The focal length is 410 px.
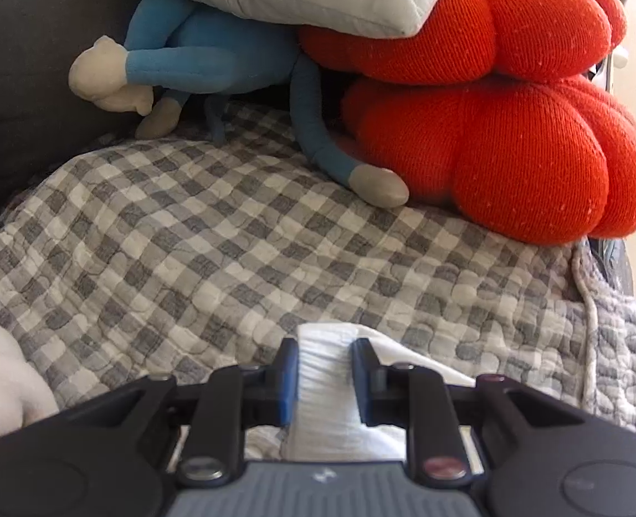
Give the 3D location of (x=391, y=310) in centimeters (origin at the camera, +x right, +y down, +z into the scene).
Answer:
(4.8, 3.4, 26.7)

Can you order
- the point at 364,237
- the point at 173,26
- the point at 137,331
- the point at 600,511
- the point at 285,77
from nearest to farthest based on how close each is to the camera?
the point at 600,511 < the point at 137,331 < the point at 364,237 < the point at 173,26 < the point at 285,77

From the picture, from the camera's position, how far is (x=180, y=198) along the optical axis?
30.9 centimetres

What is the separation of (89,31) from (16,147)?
132 millimetres

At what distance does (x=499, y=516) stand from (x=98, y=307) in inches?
10.22

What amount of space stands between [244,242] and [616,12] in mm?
424

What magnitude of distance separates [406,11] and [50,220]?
0.967 feet

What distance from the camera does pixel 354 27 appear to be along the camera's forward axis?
25.5 centimetres

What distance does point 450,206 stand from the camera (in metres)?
0.340

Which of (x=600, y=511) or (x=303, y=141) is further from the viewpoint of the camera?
(x=303, y=141)

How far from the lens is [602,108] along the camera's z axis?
315 millimetres

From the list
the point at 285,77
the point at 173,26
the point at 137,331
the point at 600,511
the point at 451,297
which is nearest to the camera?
the point at 600,511

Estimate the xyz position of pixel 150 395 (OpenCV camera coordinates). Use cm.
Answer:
(-3.7, 3.1, 8.3)

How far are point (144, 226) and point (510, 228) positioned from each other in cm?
28.1

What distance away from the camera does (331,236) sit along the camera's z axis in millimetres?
311

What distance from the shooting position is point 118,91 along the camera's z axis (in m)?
0.314

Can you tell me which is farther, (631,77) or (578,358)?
(631,77)

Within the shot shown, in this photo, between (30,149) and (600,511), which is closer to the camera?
(600,511)

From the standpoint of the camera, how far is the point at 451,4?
0.890 feet

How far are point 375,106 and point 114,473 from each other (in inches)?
14.67

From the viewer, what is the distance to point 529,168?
0.937 ft

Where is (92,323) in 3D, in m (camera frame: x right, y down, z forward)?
(-0.146, 0.042, 0.237)

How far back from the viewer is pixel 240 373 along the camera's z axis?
0.321 ft
